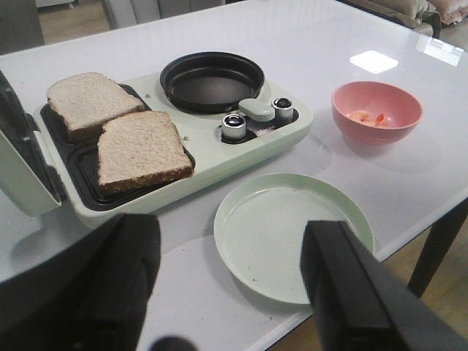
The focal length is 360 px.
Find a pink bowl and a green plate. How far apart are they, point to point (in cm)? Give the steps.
Pink bowl: at (377, 98), depth ≈ 61.0 cm
Green plate: at (262, 217), depth ≈ 45.5 cm
Offset across the image ≈ 27.2 cm
Depth offset = 61.0 − 45.5 = 15.5 cm
Straight-line distance = √(offset across the image² + depth offset²) = √(27.2² + 15.5²) = 31.3 cm
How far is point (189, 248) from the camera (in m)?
0.42
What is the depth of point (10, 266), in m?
0.41
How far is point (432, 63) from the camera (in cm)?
78.3
